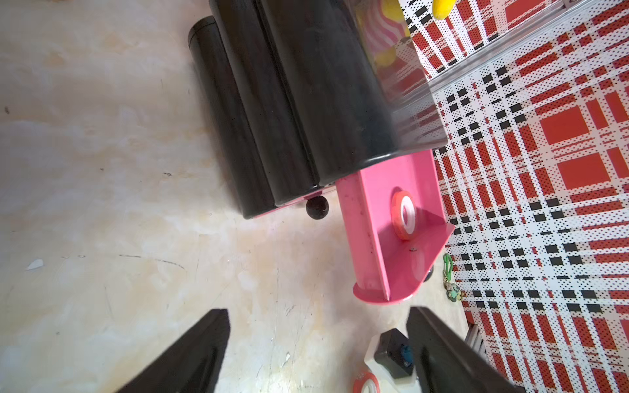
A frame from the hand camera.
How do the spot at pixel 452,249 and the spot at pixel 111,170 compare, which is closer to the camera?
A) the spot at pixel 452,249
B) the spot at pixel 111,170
B
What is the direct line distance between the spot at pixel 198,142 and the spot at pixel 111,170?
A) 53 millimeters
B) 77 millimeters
B
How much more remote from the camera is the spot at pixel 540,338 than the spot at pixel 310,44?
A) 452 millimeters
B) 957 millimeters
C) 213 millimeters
A
